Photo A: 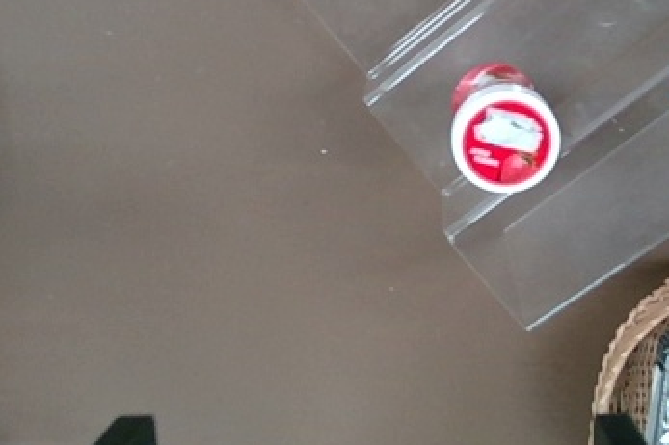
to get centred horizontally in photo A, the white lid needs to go left.
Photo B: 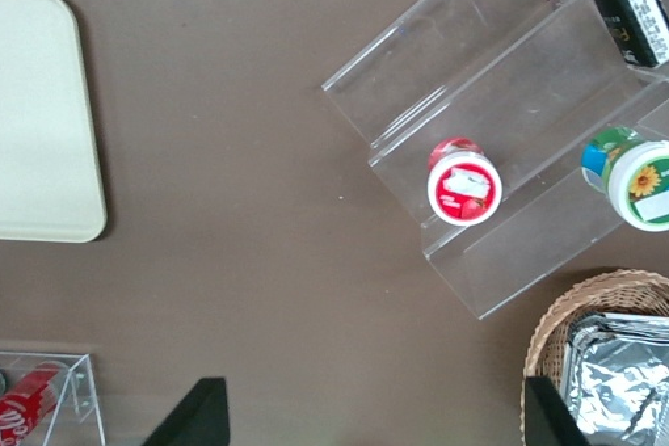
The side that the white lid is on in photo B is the right.
